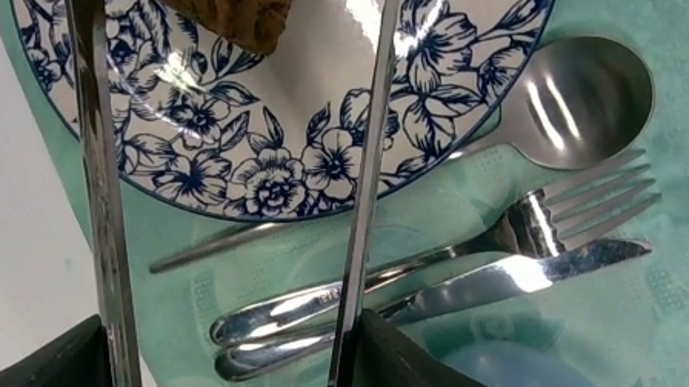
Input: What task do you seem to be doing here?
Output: Handling tableware or setting a table
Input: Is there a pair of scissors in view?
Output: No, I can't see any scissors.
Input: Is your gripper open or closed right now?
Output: My gripper is open, with its two fingers apart.
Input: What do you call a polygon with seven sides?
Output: A heptagon
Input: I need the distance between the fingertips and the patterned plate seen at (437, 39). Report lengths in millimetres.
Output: 144 millimetres
